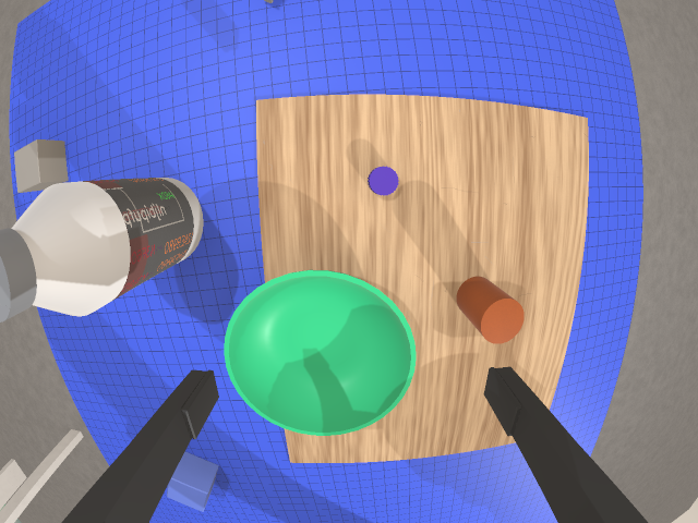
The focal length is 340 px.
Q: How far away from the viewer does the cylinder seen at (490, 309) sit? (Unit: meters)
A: 0.170 meters
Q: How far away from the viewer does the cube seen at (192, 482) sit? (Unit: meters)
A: 0.220 meters
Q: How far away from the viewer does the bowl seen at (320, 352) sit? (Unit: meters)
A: 0.217 meters
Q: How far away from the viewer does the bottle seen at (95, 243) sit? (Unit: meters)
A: 0.101 meters
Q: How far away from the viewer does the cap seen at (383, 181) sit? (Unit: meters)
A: 0.184 meters
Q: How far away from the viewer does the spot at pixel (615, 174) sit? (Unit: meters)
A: 0.197 meters
